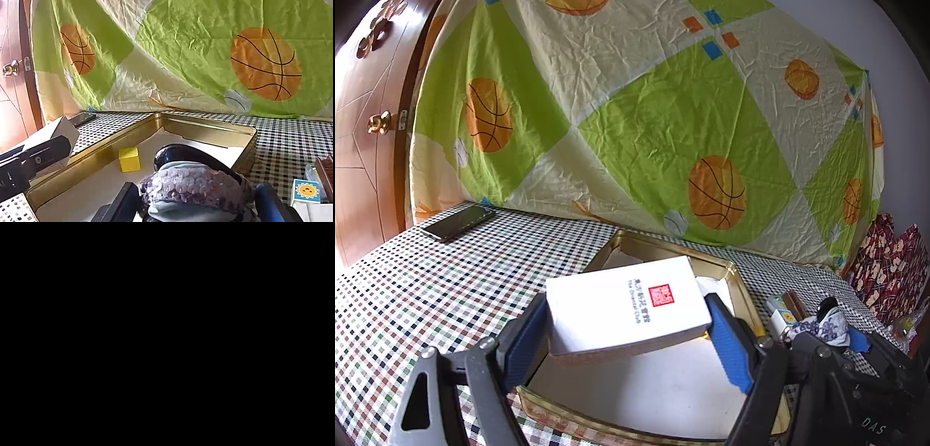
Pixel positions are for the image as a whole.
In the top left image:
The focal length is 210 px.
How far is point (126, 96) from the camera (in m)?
0.543
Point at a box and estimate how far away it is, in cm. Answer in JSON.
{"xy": [56, 134], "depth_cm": 14.8}
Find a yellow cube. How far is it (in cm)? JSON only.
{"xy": [129, 159], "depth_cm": 28.8}
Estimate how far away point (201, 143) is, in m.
0.368
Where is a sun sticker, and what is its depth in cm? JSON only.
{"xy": [307, 192], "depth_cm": 19.4}
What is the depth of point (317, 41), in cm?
34.9
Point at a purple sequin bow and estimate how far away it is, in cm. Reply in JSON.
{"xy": [193, 192], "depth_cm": 8.6}
